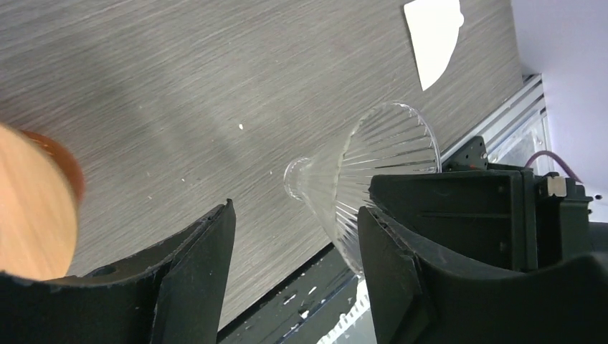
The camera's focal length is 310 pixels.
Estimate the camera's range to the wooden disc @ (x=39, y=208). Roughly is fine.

roughly 6 inches

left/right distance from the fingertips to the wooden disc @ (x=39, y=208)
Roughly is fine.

left: 5 inches

